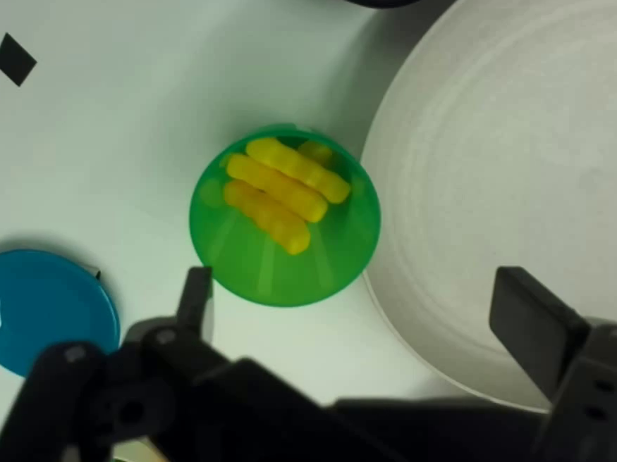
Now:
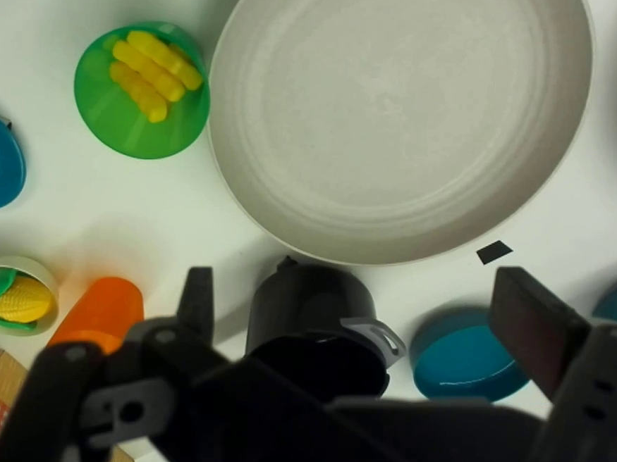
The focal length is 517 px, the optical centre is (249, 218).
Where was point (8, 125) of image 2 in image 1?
[96, 275]
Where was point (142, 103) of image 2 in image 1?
[275, 230]
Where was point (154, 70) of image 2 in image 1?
[284, 184]
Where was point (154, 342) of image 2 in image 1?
on the gripper
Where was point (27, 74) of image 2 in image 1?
[117, 211]
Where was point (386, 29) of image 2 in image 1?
[585, 86]
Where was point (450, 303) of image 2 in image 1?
out of view
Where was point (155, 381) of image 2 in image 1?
on the gripper
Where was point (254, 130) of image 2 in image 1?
[412, 243]
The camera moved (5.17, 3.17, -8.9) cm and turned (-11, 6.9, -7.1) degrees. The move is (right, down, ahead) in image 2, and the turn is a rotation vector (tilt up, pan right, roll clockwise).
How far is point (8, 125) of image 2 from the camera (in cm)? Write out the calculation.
Match in image 1: (96, 275)
Lens distortion: small
With the camera's turn undone = (96, 275) rotated by (11, -6.9, 7.1) degrees = (25, 152)
Parallax in y = 152 - 125 = 27 px
Pixels from centre = 152 - 218 = -66 px
Depth = (focal length · move down - pixels from centre · move ahead) / parallax = (517 · 3.17 - (-66) · (-8.9)) / 27 = (1638.89 - 587.4) / 27 = 1051.49 / 27 = 38.9 cm
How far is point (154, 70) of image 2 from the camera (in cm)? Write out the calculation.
Match in image 1: (284, 184)
Lens distortion: small
With the camera's turn undone = (284, 184) rotated by (11, -6.9, 7.1) degrees = (232, 83)
Parallax in x = 232 - 154 = 78 px
Pixels from centre = 232 - 249 = -17 px
Depth = (focal length · move right - pixels from centre · move ahead) / parallax = (517 · 5.17 - (-17) · (-8.9)) / 78 = (2672.89 - 151.3) / 78 = 2521.59 / 78 = 32.3 cm
